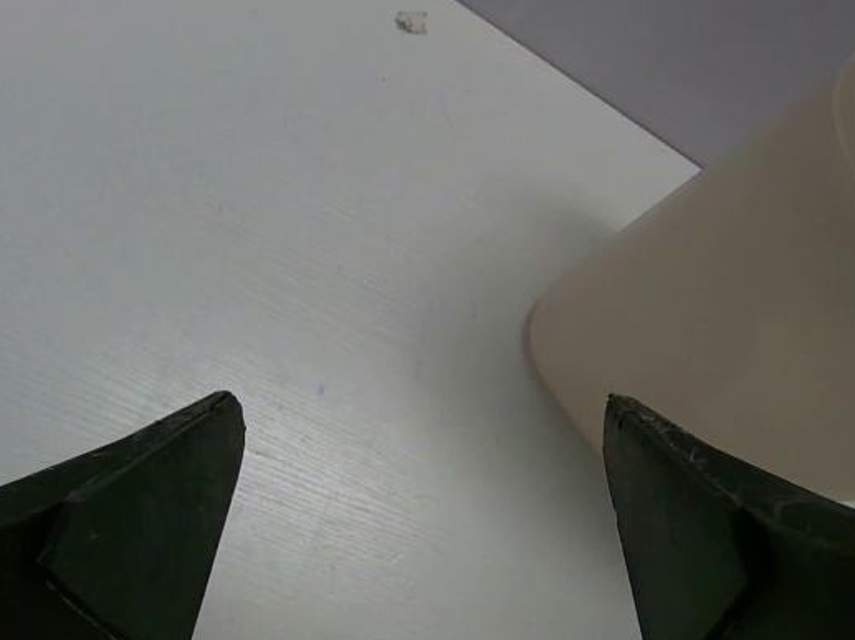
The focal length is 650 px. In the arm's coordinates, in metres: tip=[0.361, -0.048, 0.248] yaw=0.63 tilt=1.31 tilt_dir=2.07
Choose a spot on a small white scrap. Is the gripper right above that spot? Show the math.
Small white scrap: at (410, 22)
Going straight down, the gripper lands at: (235, 517)
Gap right in the image ≈ 0.081 m
Gap up in the image ≈ 0.378 m
Image right, in the arm's axes = (cos(yaw), sin(yaw)) = (cos(0.63), sin(0.63)) = (0.808, 0.589)
Image up, in the arm's axes = (-sin(yaw), cos(yaw)) = (-0.589, 0.808)
Move = gap right * image right + gap up * image up = 0.081 * (0.808, 0.589) + 0.378 * (-0.589, 0.808) = (-0.157, 0.353) m
Goal = tip + move = (0.361, -0.048) + (-0.157, 0.353) = (0.204, 0.305) m
Distance to move = sqrt((-0.157)^2 + 0.353^2) = 0.386 m
Lined up (within 0.02 m)? 0.386 >= 0.02, so no
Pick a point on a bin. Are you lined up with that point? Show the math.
Bin: at (754, 311)
Going straight down, the gripper lands at: (235, 517)
Gap right in the image ≈ 0.182 m
Gap up in the image ≈ 0.080 m
Image right, in the arm's axes = (cos(yaw), sin(yaw)) = (cos(0.63), sin(0.63)) = (0.808, 0.589)
Image up, in the arm's axes = (-sin(yaw), cos(yaw)) = (-0.589, 0.808)
Move = gap right * image right + gap up * image up = 0.182 * (0.808, 0.589) + 0.080 * (-0.589, 0.808) = (0.100, 0.172) m
Goal = tip + move = (0.361, -0.048) + (0.100, 0.172) = (0.461, 0.124) m
Distance to move = sqrt(0.100^2 + 0.172^2) = 0.199 m
Lined up (within 0.02 m)? 0.199 >= 0.02, so no
